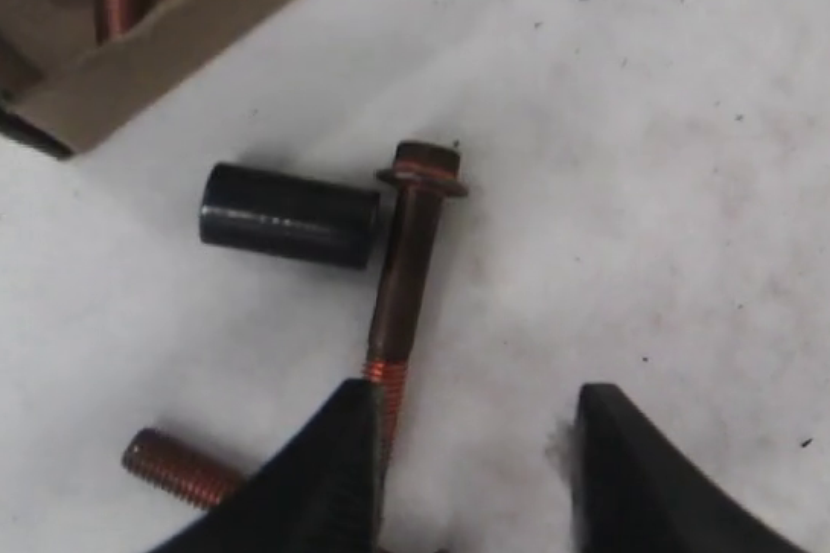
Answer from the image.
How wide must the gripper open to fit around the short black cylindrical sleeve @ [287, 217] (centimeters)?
1.7 centimeters
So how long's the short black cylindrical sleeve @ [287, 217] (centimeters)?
3.5 centimeters
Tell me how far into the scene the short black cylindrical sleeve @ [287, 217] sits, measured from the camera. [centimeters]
15.2 centimeters
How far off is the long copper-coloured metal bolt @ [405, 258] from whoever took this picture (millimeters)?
159 millimeters
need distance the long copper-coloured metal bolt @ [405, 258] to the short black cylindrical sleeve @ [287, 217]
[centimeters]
2.6 centimeters
